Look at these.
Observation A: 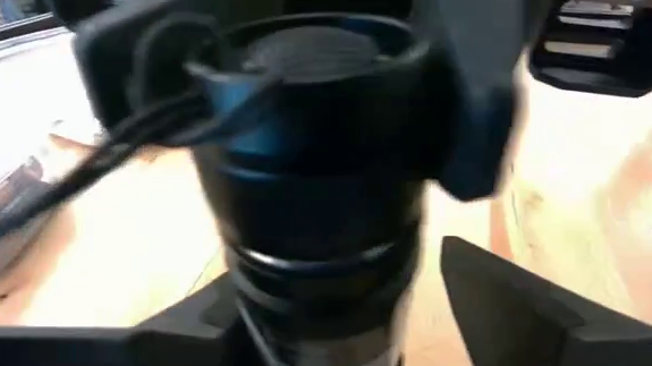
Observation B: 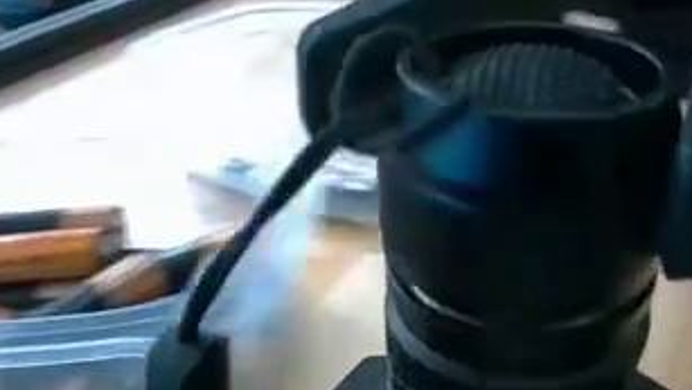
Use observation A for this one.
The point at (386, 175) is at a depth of 51 millimeters.
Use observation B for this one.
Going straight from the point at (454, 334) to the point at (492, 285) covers 7 millimeters.
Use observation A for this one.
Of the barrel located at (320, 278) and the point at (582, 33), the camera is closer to the barrel located at (320, 278).
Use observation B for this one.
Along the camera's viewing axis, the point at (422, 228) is 63 millimeters out.
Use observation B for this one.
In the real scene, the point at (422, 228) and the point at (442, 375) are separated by 15 millimeters, point to point.
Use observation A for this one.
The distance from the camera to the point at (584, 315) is 60 millimeters.
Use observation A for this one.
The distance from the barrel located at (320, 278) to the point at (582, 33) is 141 millimeters.
